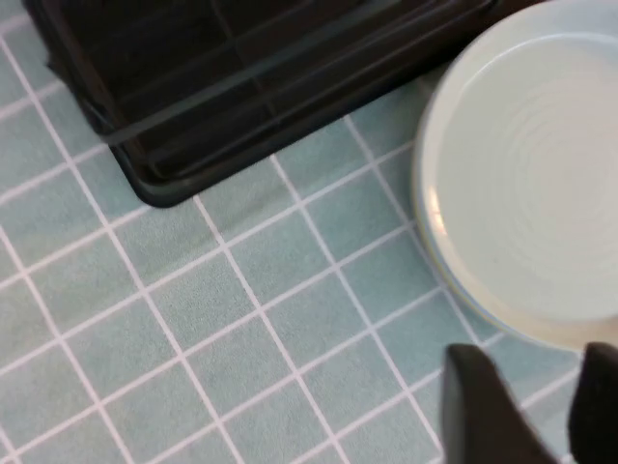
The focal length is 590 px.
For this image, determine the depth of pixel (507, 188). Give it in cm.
33.0
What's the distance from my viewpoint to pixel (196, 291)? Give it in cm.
31.8
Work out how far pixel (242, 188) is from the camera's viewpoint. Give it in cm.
32.7
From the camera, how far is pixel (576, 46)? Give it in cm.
33.9
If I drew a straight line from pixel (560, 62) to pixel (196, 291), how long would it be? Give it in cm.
24.3
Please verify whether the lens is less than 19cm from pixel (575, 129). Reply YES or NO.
NO
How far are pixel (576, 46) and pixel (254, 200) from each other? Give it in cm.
20.4
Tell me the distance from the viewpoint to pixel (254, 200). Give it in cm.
32.7
